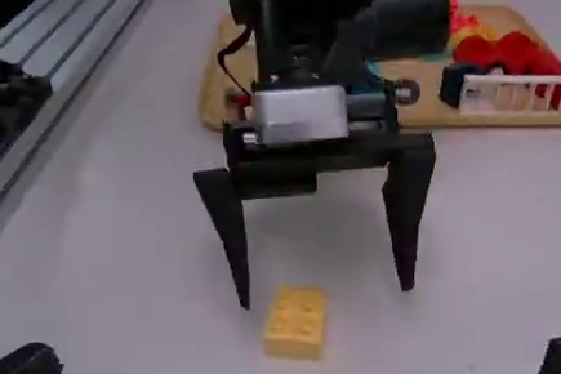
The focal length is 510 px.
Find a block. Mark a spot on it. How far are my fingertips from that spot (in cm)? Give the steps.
Where the fingertips would meet: at (301, 369), depth ≈ 9.5 cm
Block: at (294, 326), depth ≈ 28.8 cm
Ahead = object depth - fingertip depth = 28.8 - 9.5 = 19.3 cm
Right of the fingertips ≈ -0.3 cm
Down from the fingertips ≈ 4.6 cm
Total distance = √(ahead² + right² + down²) = √(19.3² + (-0.3)² + 4.6²) = 19.8 cm
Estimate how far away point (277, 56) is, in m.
0.301
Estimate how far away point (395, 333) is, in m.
0.302
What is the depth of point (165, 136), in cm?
46.3
